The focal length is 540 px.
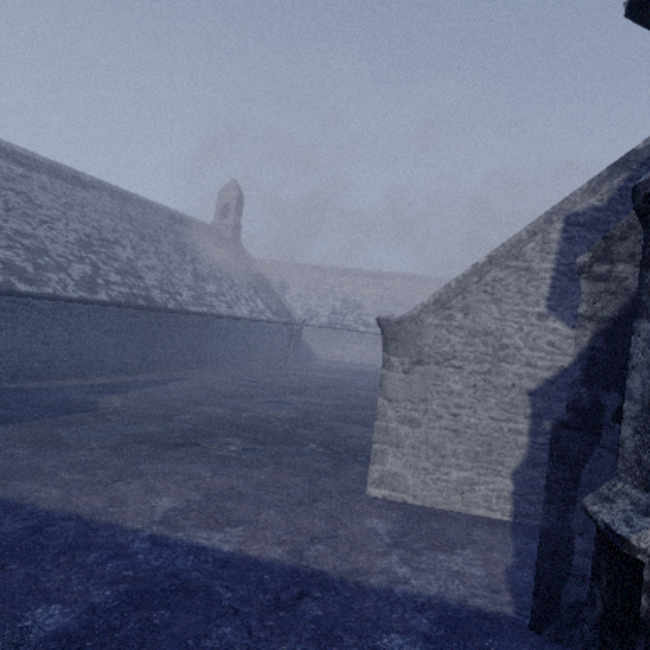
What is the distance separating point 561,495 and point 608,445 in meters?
0.78

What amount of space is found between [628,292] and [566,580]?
314cm

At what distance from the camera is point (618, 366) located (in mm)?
5507

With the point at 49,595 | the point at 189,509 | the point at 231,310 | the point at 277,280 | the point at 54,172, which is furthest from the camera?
the point at 277,280

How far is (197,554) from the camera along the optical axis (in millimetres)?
7259

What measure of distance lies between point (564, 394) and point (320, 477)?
5010 mm

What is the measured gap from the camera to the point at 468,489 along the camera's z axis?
9799 millimetres

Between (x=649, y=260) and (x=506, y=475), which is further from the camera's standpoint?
(x=506, y=475)

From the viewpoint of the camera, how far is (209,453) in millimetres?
12197

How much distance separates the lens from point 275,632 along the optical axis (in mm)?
5684

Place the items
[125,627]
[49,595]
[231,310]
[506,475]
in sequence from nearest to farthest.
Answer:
1. [125,627]
2. [49,595]
3. [506,475]
4. [231,310]

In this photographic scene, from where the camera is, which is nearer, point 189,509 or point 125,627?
point 125,627

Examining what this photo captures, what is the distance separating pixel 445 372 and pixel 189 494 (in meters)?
4.82

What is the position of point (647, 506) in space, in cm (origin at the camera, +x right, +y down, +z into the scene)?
(159, 88, 260)

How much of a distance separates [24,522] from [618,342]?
7.72 m

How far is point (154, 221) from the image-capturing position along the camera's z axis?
3143 centimetres

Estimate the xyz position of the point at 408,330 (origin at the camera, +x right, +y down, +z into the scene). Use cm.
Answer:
(162, 7, 1014)

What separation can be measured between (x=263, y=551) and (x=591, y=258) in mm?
5543

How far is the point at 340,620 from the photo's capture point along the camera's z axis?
5.98m

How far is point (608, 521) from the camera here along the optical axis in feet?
8.74

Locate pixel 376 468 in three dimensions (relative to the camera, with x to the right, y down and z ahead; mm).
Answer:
(1012, 2611, 10273)

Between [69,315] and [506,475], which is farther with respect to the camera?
[69,315]

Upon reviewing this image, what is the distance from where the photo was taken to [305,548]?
7731mm
